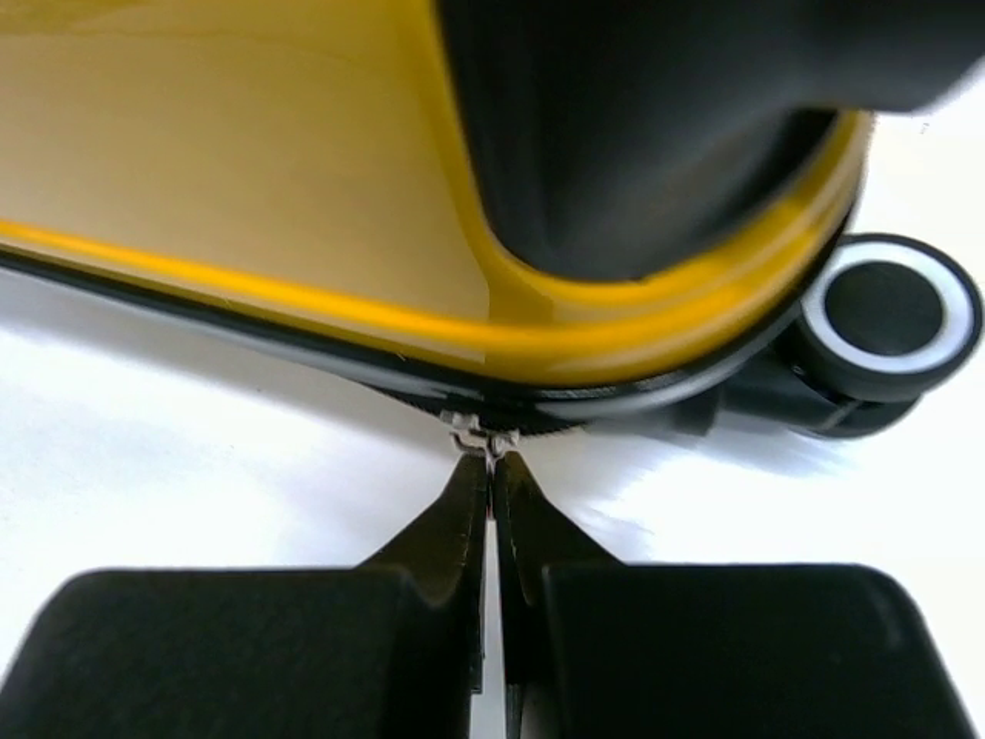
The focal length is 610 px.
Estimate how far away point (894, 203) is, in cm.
23.5
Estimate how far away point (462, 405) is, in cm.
11.3
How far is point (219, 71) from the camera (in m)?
0.067
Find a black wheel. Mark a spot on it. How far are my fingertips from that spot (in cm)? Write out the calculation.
Where the fingertips would meet: at (492, 465), depth ≈ 14.9 cm
Black wheel: at (887, 327), depth ≈ 16.9 cm
Forward = object depth - fingertip depth = 16.9 - 14.9 = 2.0 cm
Right of the fingertips ≈ 11.1 cm
Down from the fingertips ≈ -3.6 cm
Straight-line distance = √(forward² + right² + down²) = √(2.0² + 11.1² + (-3.6)²) = 11.8 cm
